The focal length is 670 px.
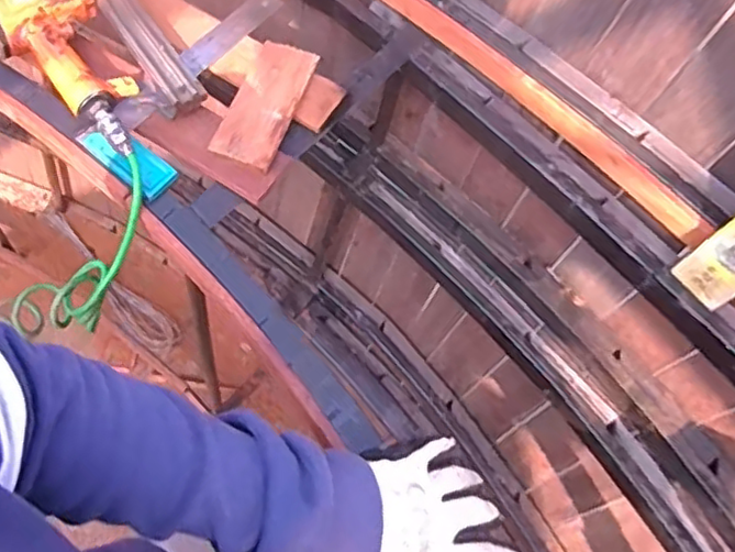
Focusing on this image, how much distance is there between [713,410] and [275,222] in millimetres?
698

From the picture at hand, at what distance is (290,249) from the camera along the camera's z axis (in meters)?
1.236

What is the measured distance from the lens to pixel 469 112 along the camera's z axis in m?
0.764

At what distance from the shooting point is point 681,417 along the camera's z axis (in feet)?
2.806

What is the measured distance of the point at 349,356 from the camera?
121.2 cm

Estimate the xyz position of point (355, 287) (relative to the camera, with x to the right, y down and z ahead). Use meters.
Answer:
(-0.030, 0.013, 1.204)

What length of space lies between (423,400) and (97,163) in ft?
2.339

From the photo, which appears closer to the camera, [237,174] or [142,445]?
[142,445]

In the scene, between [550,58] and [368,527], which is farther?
[550,58]

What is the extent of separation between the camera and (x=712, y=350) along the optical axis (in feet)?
2.310

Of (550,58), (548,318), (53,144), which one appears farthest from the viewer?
(548,318)

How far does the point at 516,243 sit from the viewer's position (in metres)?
0.924

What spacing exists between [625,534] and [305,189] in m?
0.652

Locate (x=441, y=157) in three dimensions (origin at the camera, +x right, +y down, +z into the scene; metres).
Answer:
(0.094, -0.164, 0.927)

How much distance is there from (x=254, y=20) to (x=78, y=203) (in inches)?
36.69

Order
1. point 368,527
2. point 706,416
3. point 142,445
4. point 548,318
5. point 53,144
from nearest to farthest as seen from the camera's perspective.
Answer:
point 142,445, point 368,527, point 53,144, point 706,416, point 548,318

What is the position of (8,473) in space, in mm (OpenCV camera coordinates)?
(-177, 96, 327)

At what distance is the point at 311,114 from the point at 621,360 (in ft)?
1.552

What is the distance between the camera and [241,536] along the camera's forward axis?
42.9cm

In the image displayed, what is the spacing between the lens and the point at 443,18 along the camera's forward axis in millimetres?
761

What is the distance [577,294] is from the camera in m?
0.900

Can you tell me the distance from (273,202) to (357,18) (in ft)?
1.499

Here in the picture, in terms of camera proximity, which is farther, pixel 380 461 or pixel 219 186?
pixel 219 186
